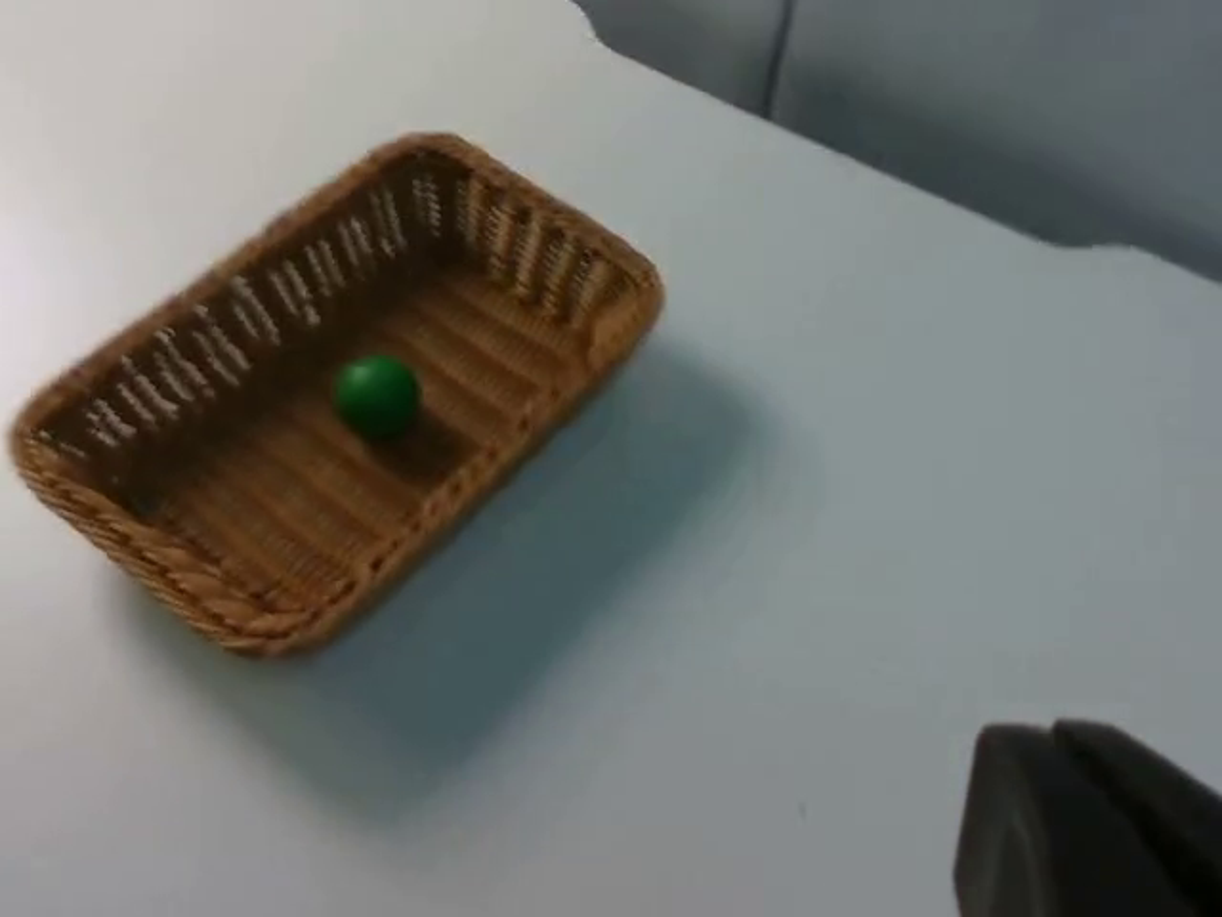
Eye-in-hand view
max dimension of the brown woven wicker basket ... 0.292 m
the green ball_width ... 0.043 m
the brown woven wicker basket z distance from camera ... 0.617 m
